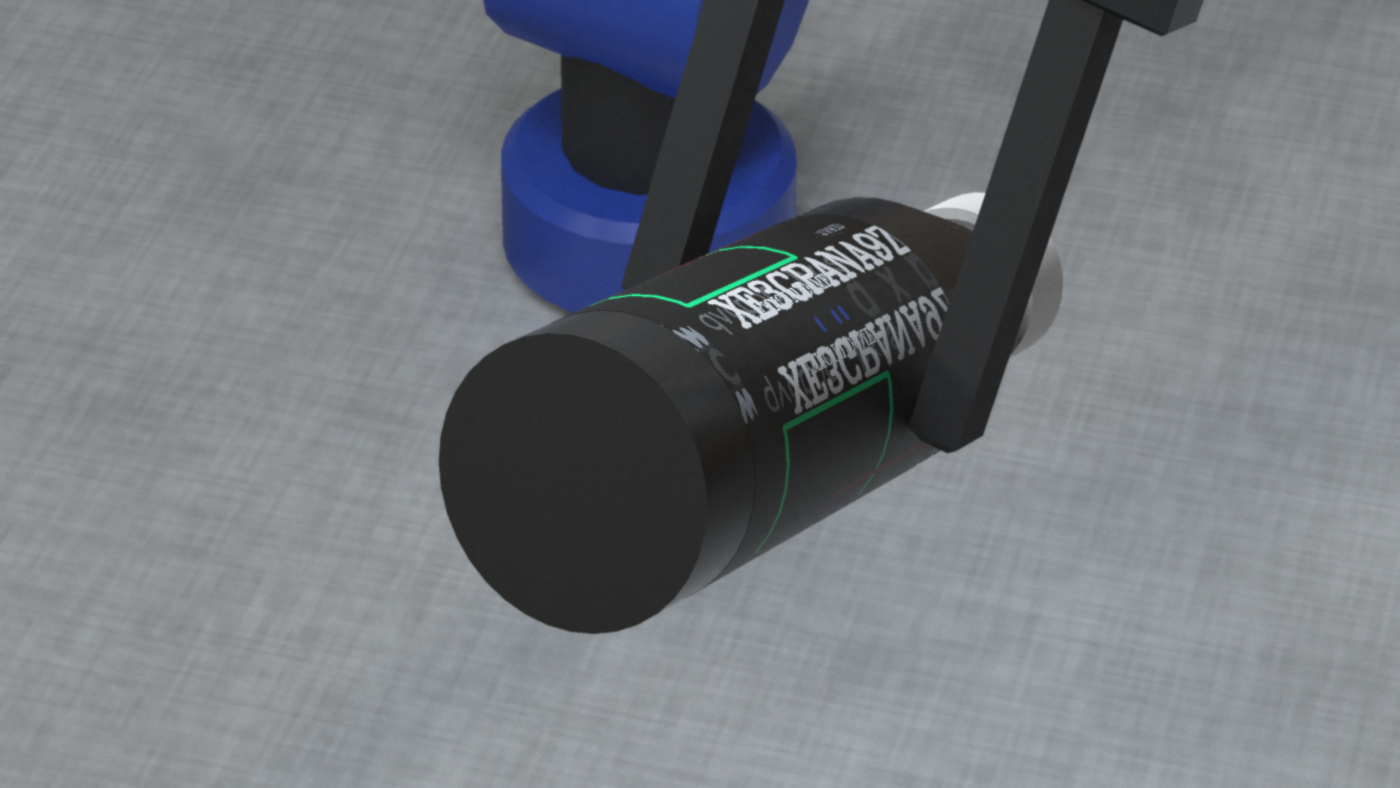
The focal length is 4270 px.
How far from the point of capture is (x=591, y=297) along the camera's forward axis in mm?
1150

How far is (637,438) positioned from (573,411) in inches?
0.44

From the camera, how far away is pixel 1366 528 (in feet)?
3.594

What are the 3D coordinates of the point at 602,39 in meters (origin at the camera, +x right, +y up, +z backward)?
(-0.025, 0.092, -1.110)

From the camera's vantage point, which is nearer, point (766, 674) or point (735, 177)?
point (766, 674)

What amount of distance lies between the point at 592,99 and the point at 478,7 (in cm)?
15.6

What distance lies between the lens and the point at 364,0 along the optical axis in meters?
1.282

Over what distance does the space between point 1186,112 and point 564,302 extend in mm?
205

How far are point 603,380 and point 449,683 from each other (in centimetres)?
42.6

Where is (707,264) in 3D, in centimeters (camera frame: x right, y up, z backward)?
(0.1, 2.0, -67.2)

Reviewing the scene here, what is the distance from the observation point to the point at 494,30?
1270 mm

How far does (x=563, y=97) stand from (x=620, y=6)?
0.182 ft

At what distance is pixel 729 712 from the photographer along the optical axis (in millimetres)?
1039

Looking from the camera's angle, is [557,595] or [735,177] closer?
[557,595]

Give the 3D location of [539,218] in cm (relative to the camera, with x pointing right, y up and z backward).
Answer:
(-4.3, 4.7, -114.6)

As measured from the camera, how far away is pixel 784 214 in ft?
3.803

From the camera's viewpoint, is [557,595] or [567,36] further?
[567,36]

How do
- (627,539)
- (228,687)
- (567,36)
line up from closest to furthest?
(627,539) < (228,687) < (567,36)

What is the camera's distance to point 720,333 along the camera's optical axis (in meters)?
0.645

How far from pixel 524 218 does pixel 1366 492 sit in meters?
0.236

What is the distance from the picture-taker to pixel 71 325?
115.6cm

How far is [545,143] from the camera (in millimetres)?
1165

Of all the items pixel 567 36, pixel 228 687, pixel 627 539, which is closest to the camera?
pixel 627 539
